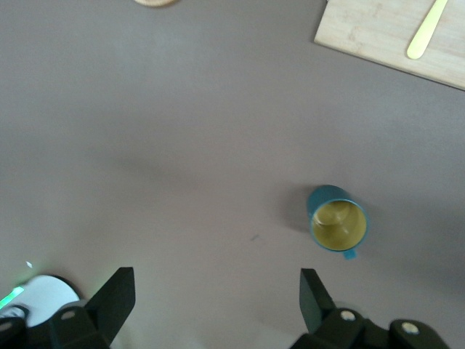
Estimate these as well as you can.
- sideways alignment to the pale bamboo board at (375,30): right: 21.9 centimeters
- sideways alignment to the cup at (339,223): right: 19.0 centimeters
- camera-to-pale bamboo board at (375,30) distance: 41.5 centimeters
